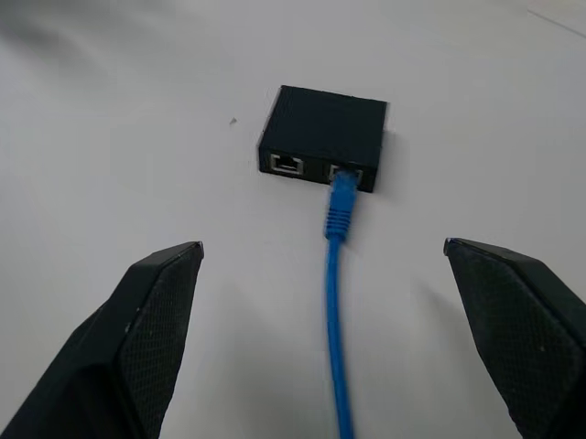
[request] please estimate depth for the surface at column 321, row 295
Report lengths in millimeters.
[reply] 142 mm
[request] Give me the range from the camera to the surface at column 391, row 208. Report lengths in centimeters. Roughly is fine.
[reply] 16 cm
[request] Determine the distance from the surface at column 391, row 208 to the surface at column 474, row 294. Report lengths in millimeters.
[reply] 80 mm
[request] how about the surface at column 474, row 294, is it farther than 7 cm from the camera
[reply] yes
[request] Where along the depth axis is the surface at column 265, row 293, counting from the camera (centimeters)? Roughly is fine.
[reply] 14 cm
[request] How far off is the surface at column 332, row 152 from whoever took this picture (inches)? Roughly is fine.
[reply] 6 in
